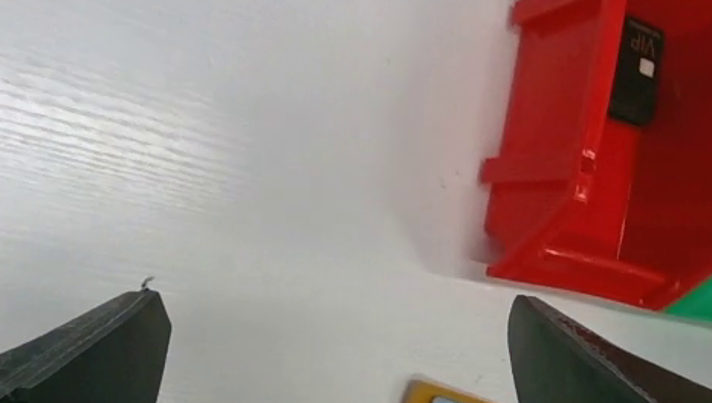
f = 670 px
The black credit card @ x=634, y=67 appears at a camera distance of 39.4 centimetres.
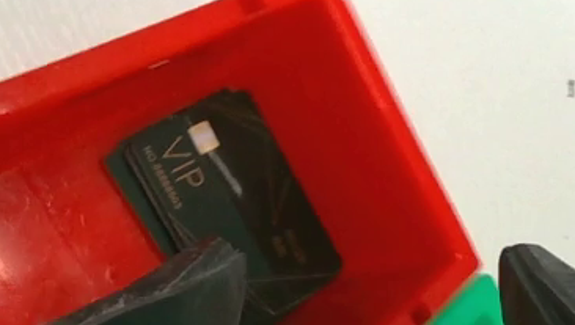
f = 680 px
The black card @ x=227, y=201 appears at a camera distance of 26.0 centimetres.
